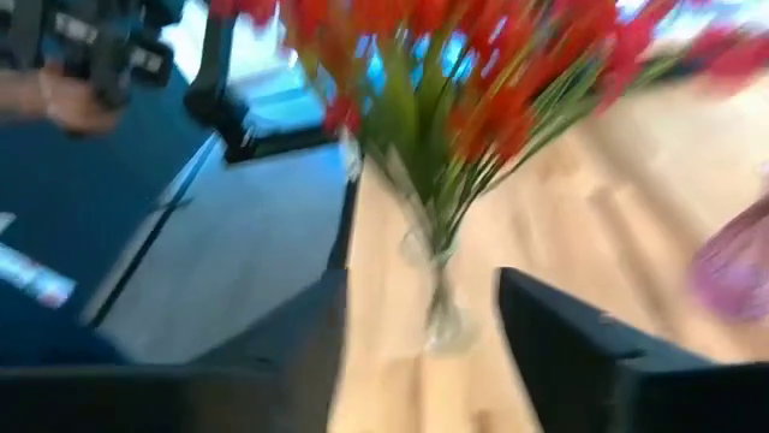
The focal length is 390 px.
forward distance from the fingertips along the gripper's pointing direction to the pink vase (centimeters): 20.4
required lateral move for the pink vase: right
